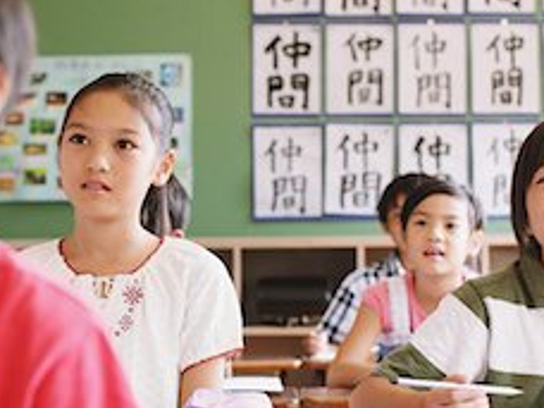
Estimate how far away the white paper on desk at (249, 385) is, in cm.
283.8
